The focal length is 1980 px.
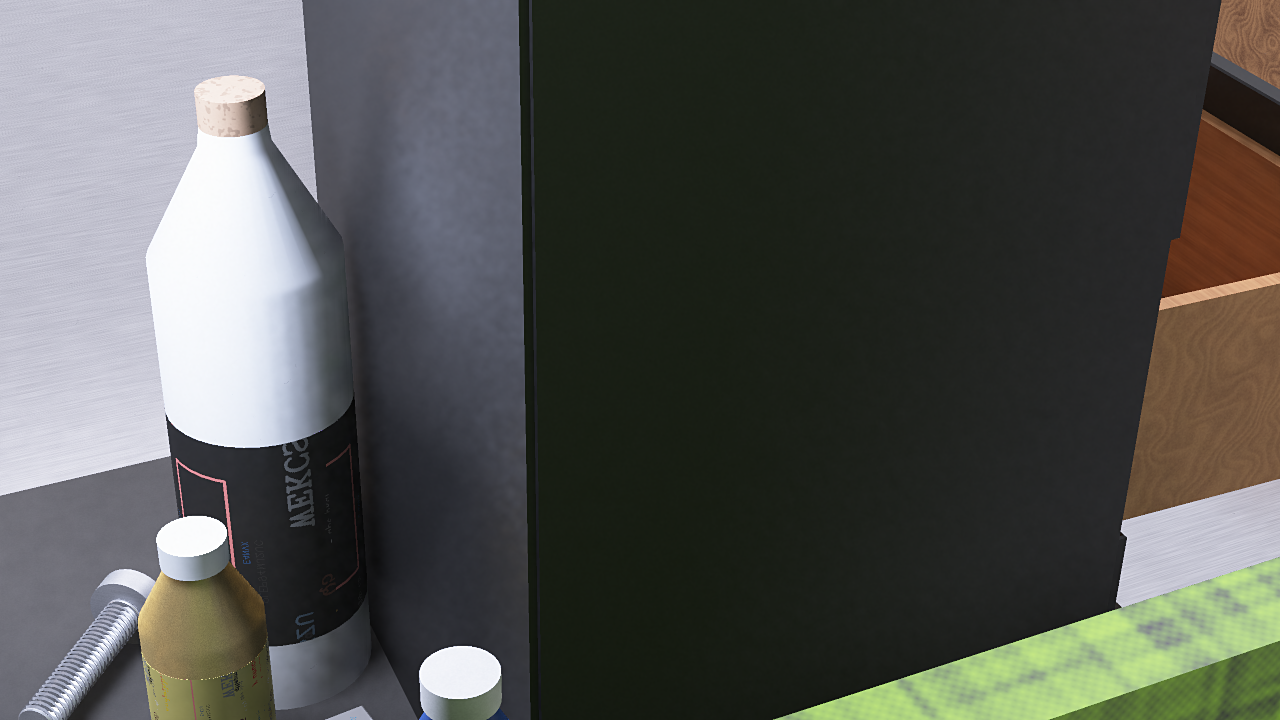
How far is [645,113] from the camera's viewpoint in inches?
26.02

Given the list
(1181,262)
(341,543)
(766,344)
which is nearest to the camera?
(766,344)

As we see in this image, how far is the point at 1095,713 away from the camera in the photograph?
34.7 cm

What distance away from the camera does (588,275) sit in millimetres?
683

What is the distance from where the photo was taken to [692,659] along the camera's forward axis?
79.4 centimetres

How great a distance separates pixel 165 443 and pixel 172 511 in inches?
56.10

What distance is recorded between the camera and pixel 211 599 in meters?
0.859

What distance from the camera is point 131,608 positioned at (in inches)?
39.46

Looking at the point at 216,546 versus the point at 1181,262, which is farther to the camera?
the point at 1181,262

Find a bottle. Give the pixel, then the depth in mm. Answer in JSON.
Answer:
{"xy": [204, 631], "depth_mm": 858}

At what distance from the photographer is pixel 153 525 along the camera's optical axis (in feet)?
3.629

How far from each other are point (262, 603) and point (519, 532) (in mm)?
197

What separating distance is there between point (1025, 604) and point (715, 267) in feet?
0.828

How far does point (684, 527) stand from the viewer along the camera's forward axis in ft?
2.487

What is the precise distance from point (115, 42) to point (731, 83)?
3.168m

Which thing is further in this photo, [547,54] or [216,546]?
[216,546]

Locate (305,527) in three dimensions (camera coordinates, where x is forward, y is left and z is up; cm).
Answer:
(92.7, 15.7, -7.8)

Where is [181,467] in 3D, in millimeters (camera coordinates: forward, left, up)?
(920, 213, -50)
